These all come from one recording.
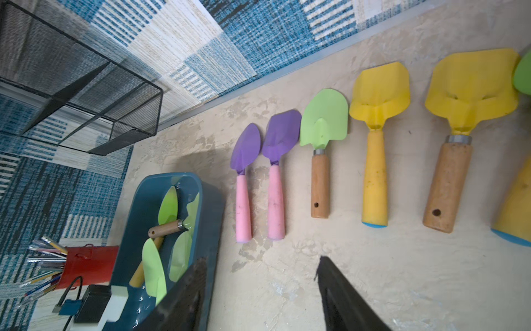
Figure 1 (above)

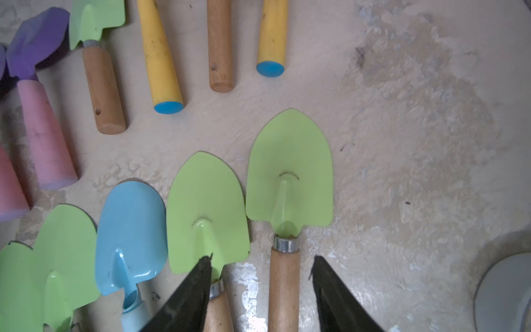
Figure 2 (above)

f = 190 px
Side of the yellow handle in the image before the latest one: right.
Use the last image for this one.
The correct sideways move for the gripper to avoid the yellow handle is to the right.
